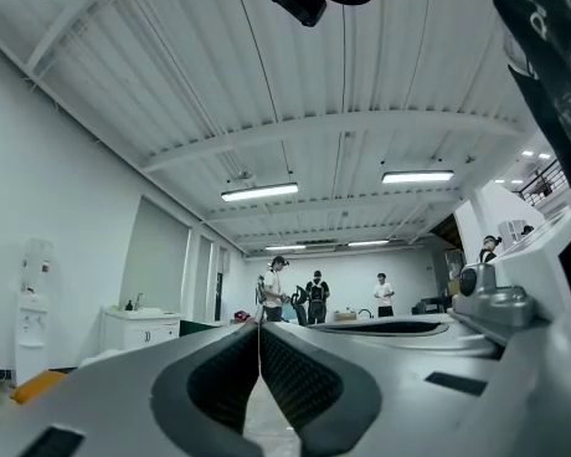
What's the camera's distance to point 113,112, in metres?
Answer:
Roughly 1.393 m.
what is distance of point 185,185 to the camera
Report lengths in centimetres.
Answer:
Roughly 291.6 cm.
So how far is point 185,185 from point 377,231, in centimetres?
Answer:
Roughly 467.5 cm.
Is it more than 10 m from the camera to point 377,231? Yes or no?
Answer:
No.
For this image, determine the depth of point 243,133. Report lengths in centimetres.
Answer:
Roughly 195.5 cm.
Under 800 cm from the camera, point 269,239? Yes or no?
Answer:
Yes.
